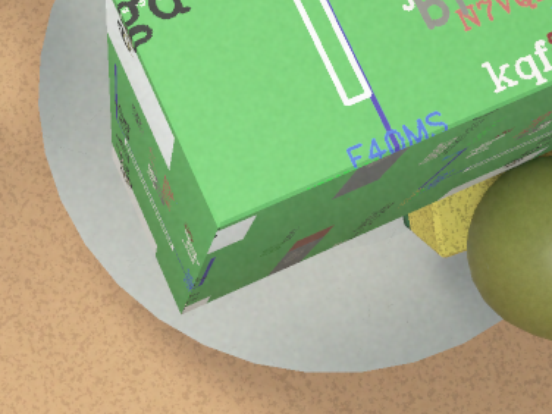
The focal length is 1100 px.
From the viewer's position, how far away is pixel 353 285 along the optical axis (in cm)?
47.2

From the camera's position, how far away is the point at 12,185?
490mm

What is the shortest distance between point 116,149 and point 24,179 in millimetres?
147

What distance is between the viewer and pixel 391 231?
48.2 centimetres

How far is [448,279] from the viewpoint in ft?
1.54

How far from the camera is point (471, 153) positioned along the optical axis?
300mm

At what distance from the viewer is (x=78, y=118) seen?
47.9 cm

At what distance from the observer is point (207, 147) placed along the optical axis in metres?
0.23

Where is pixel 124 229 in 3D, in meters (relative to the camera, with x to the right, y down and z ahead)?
(-0.065, 0.010, 0.470)

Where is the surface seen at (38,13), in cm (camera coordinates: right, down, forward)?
(-11.0, -9.0, 50.6)

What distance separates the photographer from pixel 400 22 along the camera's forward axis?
0.786 ft

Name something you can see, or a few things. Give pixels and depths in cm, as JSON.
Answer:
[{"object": "box", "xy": [420, 34], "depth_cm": 24.0}]
